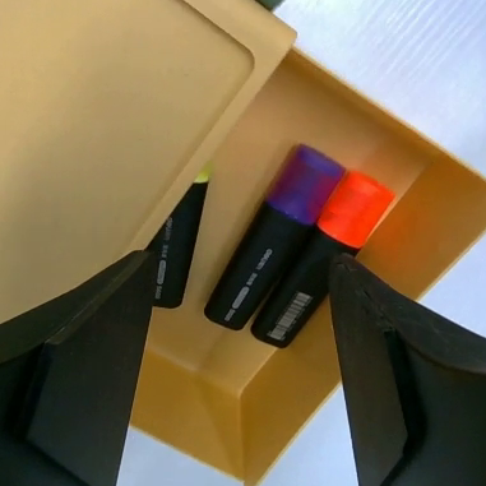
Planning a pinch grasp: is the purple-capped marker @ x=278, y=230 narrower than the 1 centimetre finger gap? No
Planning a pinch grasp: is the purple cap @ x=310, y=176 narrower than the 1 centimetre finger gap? No
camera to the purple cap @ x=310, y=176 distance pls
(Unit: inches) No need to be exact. 9 inches
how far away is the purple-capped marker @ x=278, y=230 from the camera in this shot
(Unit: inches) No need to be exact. 9 inches
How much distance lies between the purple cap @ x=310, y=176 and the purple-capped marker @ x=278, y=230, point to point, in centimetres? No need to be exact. 3 centimetres
